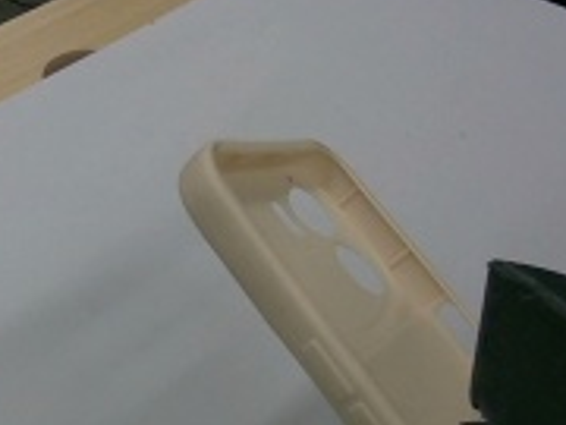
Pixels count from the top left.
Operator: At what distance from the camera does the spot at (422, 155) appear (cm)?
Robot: 37.1
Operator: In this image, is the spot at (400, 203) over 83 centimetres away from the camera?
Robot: no
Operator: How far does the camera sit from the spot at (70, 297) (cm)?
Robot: 28.6
